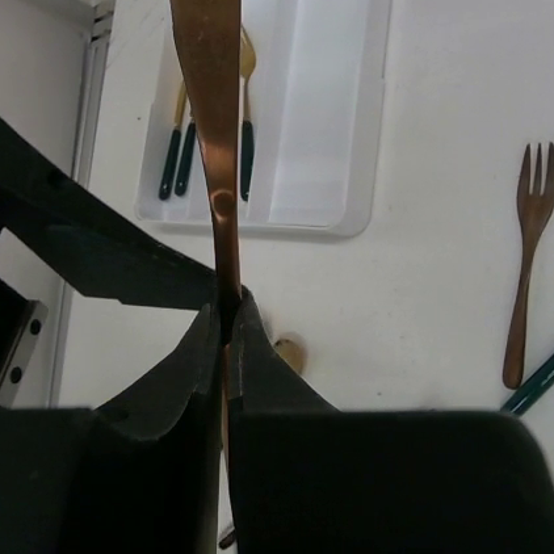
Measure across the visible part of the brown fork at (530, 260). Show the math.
Actual span: about 15.8 cm
Edges: (521, 380), (540, 145)
Span in the image = sqrt((540 - 521)^2 + (380 - 145)^2) = 236 px
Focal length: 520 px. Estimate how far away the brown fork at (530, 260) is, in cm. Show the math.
Distance from the camera = focal length * actual span / span in the image = 520 * 15.8 / 236 = 34.8 cm
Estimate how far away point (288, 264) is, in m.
0.478
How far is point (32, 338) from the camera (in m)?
0.198
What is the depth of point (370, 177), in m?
0.425
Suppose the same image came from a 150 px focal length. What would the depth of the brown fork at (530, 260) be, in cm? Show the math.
Distance from the camera = focal length * actual span / span in the image = 150 * 15.8 / 236 = 10.0 cm
